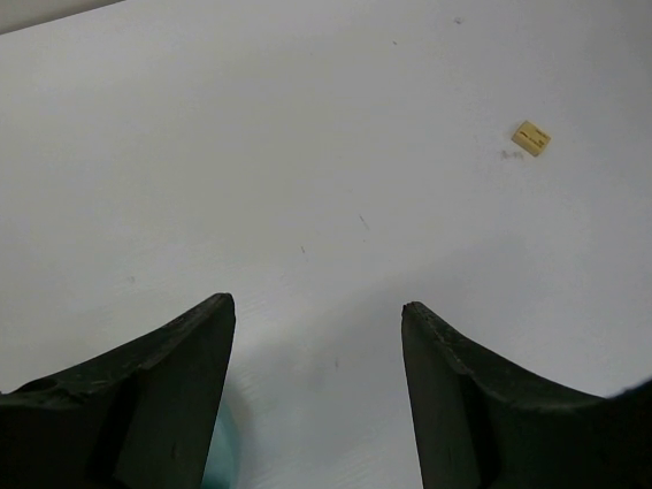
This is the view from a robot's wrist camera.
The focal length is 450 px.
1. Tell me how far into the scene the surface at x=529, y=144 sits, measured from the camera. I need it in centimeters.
Its depth is about 46.0 centimeters.
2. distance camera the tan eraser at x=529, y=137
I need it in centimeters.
I'd estimate 46.1 centimeters.
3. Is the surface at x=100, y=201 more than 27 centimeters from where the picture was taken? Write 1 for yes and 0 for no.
1
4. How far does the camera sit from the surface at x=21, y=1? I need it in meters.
0.433 meters from the camera.
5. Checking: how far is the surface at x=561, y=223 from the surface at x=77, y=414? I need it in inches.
About 18.8 inches apart.
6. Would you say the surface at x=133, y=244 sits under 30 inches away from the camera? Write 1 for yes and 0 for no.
1
